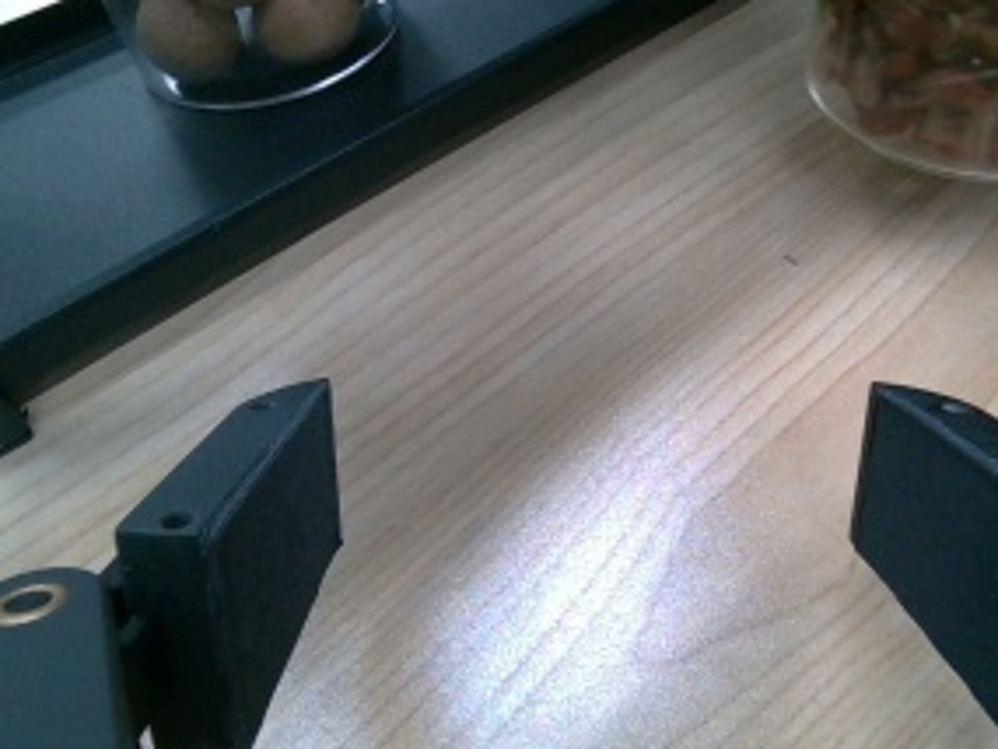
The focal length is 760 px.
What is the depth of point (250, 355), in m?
0.209
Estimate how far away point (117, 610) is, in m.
0.071
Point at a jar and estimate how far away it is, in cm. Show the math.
Pixel: (246, 33)
Endpoints: (120, 35), (393, 35)
Size in pixels = 393 - 120 = 273 px
True size ≈ 9.0 cm
Depth = focal length × true size / size in pixels = 760 × 9.0 / 273 = 25.1 cm
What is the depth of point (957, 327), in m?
0.198
